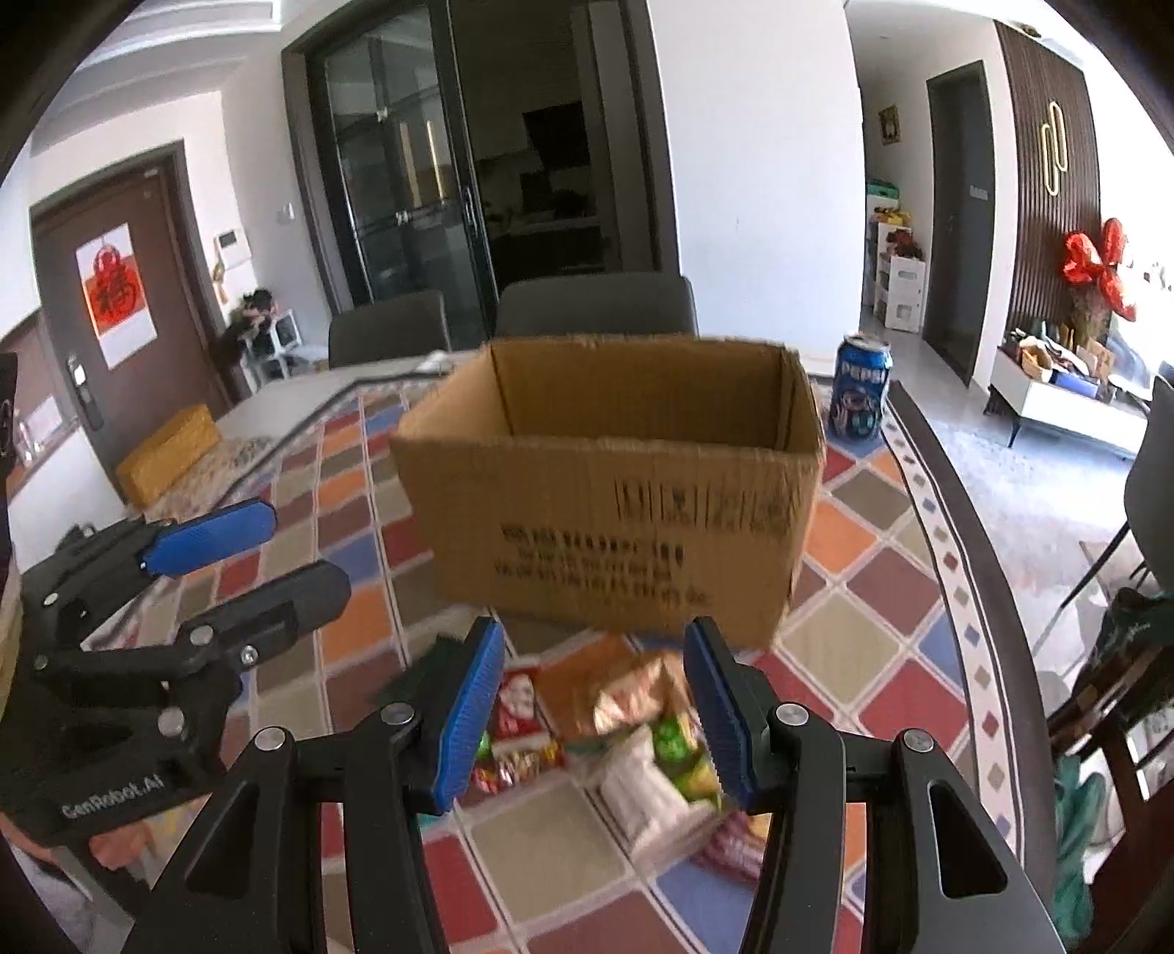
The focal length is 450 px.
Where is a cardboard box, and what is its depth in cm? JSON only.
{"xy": [624, 507], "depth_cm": 21.4}
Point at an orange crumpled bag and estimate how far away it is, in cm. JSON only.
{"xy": [637, 690], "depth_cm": 22.5}
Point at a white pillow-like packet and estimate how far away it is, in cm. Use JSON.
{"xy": [646, 797], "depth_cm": 18.7}
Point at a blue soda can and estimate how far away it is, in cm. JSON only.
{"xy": [859, 397], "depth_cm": 39.7}
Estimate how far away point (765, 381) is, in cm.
29.3
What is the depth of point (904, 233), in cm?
238.1
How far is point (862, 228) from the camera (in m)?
1.00
